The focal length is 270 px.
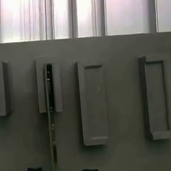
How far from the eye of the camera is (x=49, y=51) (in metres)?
0.193

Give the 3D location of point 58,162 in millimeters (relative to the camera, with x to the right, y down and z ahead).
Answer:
(-19, 54, 195)

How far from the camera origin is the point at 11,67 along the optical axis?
0.188 m

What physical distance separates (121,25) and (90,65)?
1.79 inches

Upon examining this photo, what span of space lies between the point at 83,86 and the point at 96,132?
0.033 metres

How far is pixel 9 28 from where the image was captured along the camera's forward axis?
7.74 inches

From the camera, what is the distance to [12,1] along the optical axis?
0.647 feet

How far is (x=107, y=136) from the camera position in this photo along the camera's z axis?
193 mm

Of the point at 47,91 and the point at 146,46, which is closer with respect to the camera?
the point at 47,91

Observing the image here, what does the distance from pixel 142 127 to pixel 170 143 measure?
0.024 meters

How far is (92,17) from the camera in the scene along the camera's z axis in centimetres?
20.9

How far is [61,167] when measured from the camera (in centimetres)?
19.5

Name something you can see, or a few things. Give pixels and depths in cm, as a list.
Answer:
- grey fixture plate [11,153]: 19.0 cm

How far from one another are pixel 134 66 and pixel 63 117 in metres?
0.063

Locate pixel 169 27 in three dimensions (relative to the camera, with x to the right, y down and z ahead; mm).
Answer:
(64, -44, 218)

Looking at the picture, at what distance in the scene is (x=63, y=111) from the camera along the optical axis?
0.640ft
